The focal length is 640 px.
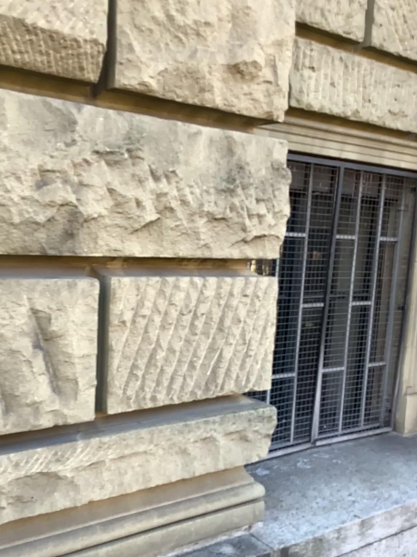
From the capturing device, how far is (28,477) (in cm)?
185

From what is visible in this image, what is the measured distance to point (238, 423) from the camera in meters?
2.36

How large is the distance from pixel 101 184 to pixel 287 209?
134 centimetres

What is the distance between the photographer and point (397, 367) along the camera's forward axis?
389cm

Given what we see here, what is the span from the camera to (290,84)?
2819mm

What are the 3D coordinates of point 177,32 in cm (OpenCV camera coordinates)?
(-10, -79, 209)

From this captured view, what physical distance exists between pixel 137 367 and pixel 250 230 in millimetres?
640

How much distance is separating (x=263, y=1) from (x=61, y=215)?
1086mm

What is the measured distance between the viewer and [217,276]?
2281 millimetres

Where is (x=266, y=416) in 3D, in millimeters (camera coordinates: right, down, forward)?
(221, 530, 2458)

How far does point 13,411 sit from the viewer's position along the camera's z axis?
71.0 inches

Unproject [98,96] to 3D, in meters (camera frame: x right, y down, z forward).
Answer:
(-0.34, -0.57, 2.00)

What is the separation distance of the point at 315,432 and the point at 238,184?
177 cm

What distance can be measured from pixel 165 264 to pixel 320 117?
52.6 inches

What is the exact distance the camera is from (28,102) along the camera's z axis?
1.77m

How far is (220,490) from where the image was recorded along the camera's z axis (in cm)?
240

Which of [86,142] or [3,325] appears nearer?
[3,325]

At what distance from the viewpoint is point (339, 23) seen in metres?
3.06

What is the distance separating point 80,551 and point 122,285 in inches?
34.3
